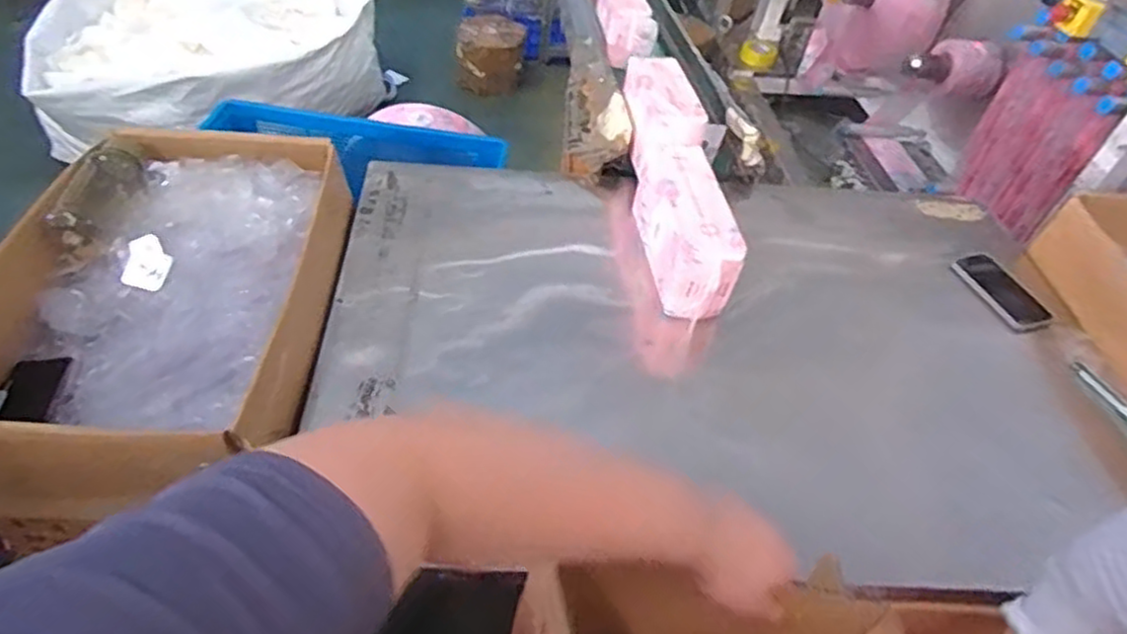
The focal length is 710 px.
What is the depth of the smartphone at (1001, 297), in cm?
111.2
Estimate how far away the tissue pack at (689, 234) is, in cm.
106.3
